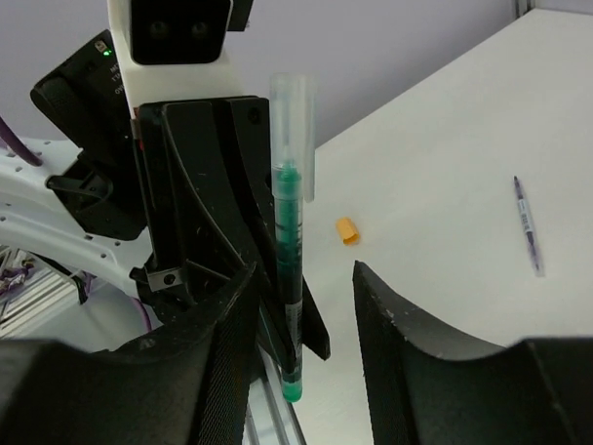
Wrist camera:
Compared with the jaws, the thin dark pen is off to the right.
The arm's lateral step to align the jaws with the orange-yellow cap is 5.3 centimeters right.
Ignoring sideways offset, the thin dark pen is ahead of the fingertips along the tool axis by 17.8 centimeters.
